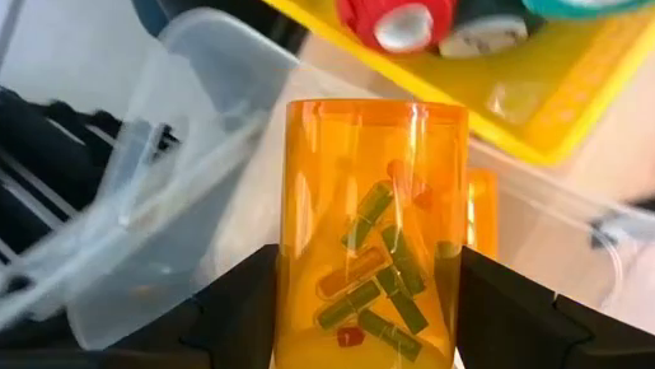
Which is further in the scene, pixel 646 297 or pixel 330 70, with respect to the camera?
pixel 330 70

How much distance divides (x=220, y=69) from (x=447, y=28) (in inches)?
3.93

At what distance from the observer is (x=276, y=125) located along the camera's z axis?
225 mm

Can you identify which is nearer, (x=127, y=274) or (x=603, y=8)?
(x=603, y=8)

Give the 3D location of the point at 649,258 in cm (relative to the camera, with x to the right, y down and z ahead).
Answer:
(12.8, 3.0, 16.1)

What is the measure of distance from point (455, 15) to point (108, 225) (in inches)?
6.30

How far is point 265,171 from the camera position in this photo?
0.228 metres

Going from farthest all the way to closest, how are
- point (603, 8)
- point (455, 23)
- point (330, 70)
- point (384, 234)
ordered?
1. point (330, 70)
2. point (455, 23)
3. point (603, 8)
4. point (384, 234)

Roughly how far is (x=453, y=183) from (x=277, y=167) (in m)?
0.149

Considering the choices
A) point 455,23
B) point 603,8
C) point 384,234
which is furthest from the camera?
point 455,23

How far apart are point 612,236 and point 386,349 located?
0.136 meters

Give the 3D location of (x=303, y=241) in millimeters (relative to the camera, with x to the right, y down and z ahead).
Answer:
(-5, 12, 85)

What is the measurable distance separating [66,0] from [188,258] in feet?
3.501

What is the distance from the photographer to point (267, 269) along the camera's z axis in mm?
88

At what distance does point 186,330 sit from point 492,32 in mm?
144

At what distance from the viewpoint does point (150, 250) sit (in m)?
0.199

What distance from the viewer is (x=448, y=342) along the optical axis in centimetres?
8.5

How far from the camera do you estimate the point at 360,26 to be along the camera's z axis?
134 millimetres

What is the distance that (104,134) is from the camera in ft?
1.129

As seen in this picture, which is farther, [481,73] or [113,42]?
[113,42]

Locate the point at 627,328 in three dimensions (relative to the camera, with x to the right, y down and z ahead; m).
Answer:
(0.046, 0.022, 0.061)

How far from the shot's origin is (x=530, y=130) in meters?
0.164

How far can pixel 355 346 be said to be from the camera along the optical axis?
3.16 inches
